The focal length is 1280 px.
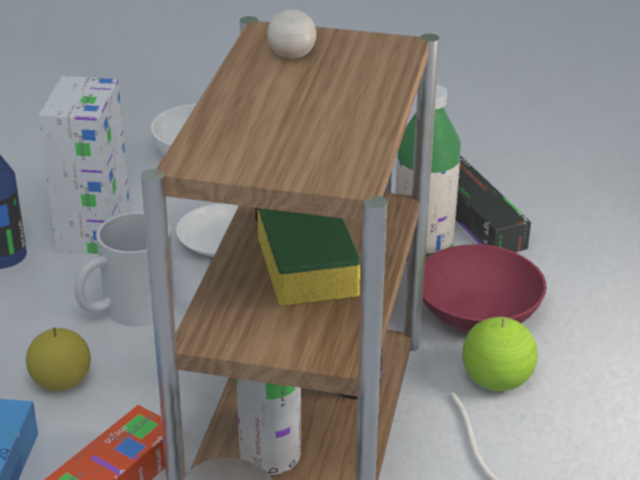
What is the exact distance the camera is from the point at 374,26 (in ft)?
6.227

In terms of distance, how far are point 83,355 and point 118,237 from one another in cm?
16.2

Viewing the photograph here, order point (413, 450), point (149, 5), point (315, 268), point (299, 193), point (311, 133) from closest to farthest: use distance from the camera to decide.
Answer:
point (299, 193) < point (311, 133) < point (315, 268) < point (413, 450) < point (149, 5)

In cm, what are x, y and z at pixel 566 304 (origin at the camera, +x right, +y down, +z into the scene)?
(25.7, 6.7, 133.4)

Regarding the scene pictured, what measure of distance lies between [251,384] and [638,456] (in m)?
0.366

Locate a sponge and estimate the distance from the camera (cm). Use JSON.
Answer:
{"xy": [308, 256], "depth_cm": 102.9}

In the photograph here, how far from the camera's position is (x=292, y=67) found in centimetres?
103.8

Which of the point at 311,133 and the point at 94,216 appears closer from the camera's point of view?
the point at 311,133

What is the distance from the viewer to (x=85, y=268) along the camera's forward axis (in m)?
1.251

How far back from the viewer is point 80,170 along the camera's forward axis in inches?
52.92

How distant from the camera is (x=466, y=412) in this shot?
46.78 inches

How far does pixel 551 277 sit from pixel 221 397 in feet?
1.323

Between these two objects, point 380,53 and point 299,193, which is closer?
point 299,193

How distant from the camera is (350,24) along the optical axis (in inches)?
74.94

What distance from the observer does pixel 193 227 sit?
1.433 meters

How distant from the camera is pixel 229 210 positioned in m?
1.452

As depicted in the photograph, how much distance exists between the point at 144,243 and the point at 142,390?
17.8 cm

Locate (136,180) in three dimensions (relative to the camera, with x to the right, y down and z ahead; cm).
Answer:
(-22.0, -7.1, 153.2)

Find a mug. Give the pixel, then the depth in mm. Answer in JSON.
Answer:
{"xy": [122, 271], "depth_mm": 1261}
